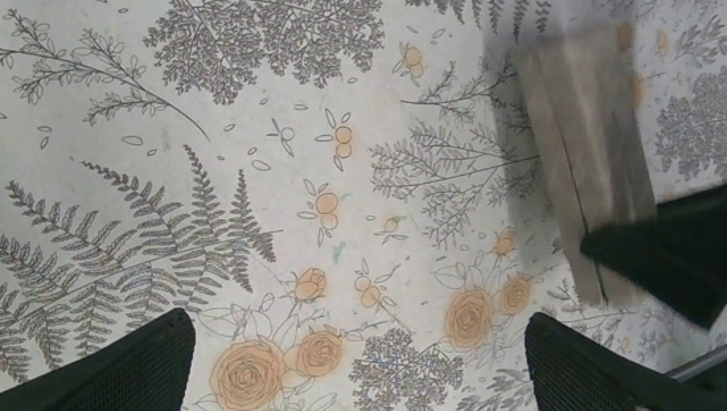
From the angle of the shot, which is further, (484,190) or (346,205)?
(484,190)

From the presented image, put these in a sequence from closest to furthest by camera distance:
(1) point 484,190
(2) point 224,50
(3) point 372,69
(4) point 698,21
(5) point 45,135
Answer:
(5) point 45,135
(2) point 224,50
(3) point 372,69
(1) point 484,190
(4) point 698,21

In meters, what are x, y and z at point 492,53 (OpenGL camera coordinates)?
(0.077, 0.090, -0.347)

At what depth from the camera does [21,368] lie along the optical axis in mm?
235

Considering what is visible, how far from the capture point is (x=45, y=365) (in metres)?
0.240

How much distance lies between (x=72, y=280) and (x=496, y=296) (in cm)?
25.0

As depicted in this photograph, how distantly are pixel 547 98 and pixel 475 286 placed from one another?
0.400 feet

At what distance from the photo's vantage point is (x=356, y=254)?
31.3 cm

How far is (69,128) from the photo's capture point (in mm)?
238

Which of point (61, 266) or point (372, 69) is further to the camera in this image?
point (372, 69)

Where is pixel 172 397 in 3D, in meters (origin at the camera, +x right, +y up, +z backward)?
(-0.045, -0.045, -0.130)

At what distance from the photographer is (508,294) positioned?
1.232 ft

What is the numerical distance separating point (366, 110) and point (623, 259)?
0.537 ft

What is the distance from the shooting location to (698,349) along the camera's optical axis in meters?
0.507

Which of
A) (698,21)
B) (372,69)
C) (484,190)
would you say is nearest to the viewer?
(372,69)

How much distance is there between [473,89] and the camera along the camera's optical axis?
34.3 centimetres

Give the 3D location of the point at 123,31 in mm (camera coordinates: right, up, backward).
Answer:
(-101, 73, -245)

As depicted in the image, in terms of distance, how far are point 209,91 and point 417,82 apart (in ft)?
0.381

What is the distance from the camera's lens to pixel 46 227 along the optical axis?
236 millimetres

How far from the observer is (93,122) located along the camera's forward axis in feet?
0.794

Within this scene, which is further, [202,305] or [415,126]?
[415,126]

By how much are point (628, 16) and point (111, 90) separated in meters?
0.344

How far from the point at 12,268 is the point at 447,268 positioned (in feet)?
0.746
